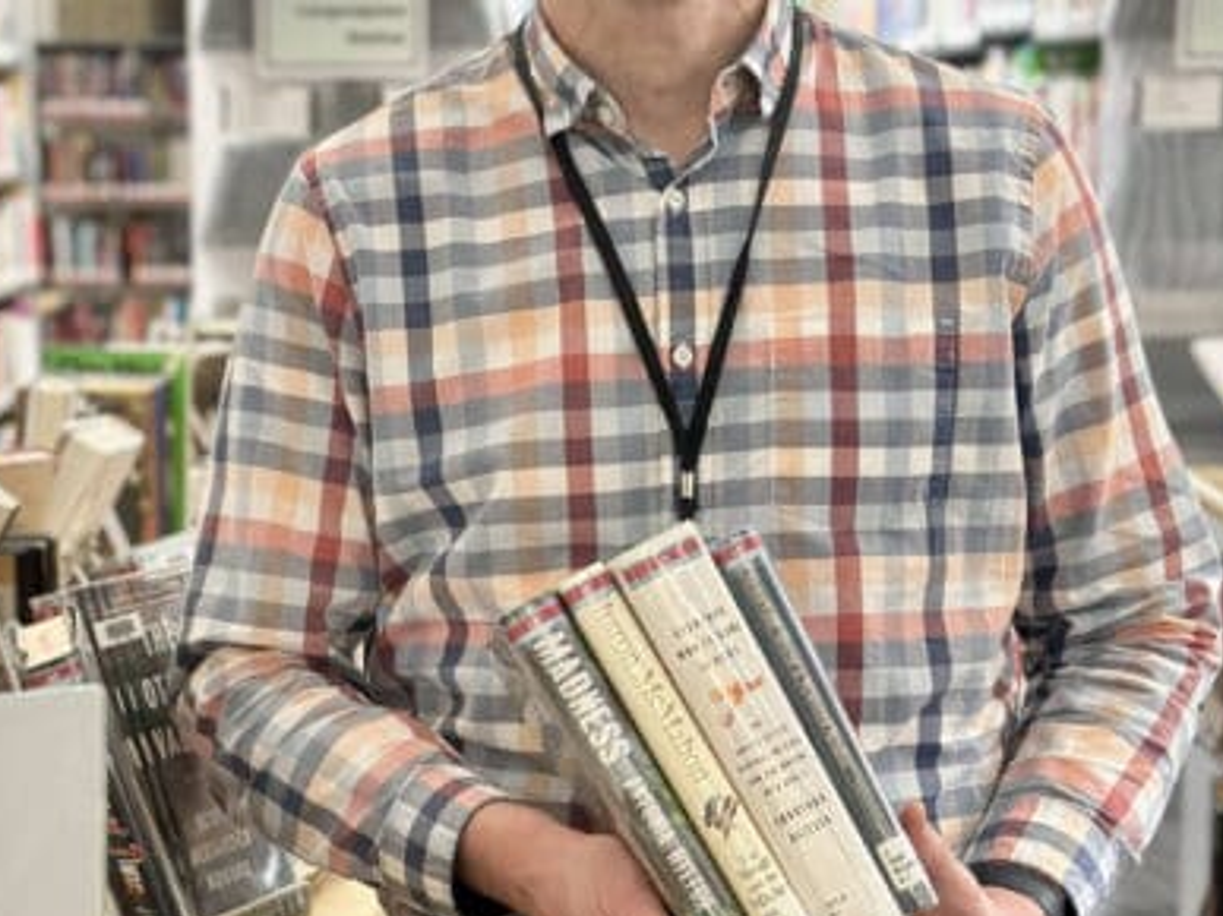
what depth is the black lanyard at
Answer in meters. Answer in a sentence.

The estimated depth of the black lanyard from the camera is 1.90 m.

